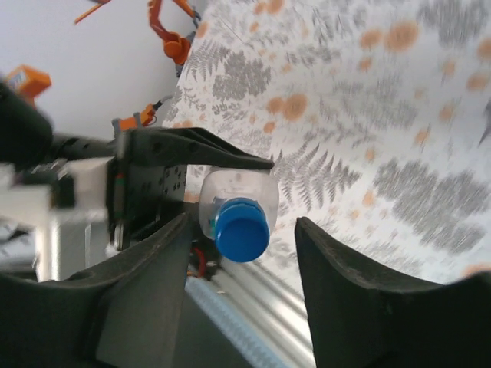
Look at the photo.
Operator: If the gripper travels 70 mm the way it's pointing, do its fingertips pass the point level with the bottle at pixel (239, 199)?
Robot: Yep
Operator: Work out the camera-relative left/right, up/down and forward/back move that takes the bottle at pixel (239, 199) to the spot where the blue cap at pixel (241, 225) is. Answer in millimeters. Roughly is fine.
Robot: Right: 1 mm / down: 13 mm / back: 18 mm
